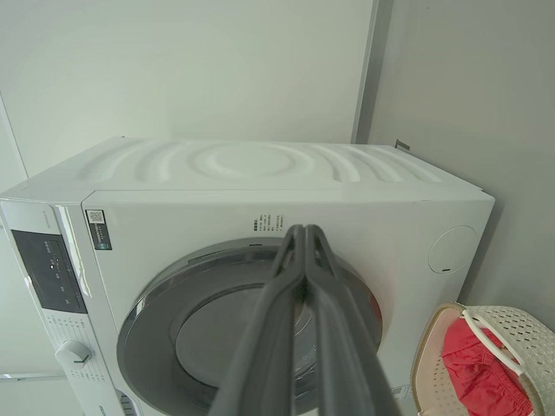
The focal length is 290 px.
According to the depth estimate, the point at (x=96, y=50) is 35.7 inches from the camera.
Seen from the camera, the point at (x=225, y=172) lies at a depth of 21.3 inches.
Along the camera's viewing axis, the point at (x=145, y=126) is 39.4 inches out.
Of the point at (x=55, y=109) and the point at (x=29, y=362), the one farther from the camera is the point at (x=29, y=362).
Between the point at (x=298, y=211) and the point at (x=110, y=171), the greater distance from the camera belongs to the point at (x=110, y=171).
